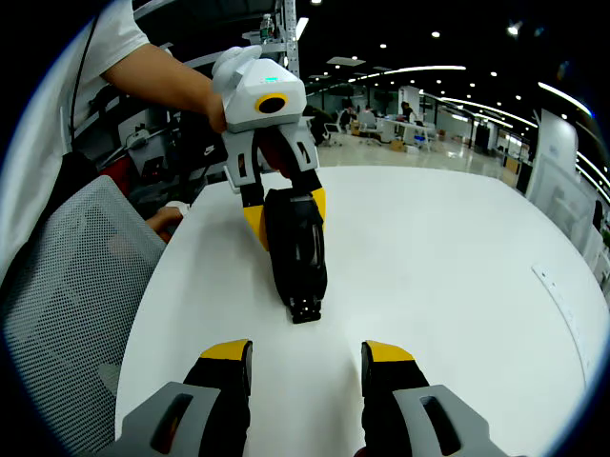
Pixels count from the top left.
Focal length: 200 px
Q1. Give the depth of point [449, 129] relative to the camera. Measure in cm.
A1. 386.3 centimetres

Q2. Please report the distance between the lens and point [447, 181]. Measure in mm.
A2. 449 millimetres

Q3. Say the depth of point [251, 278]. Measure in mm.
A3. 212 millimetres

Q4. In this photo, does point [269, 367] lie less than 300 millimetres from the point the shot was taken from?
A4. yes

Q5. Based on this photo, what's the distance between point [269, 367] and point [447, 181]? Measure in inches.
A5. 23.2 inches

